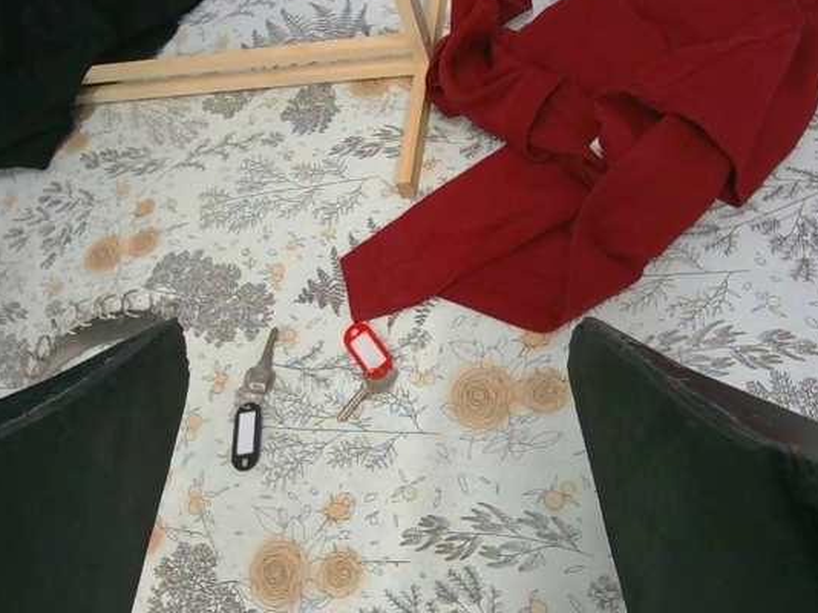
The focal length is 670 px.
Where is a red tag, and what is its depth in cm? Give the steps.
Position in the image: (366, 348)
Edge pixels: (352, 327), (385, 376)
Size in the image = sqrt((385 - 352)^2 + (376 - 327)^2) = 59 px
Real size ≈ 4.4 cm
Distance from the camera = focal length * real size / size in the image = 670 * 4.4 / 59 = 50.0 cm
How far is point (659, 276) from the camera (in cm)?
44.4
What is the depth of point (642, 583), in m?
0.109
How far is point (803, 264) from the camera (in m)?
0.422
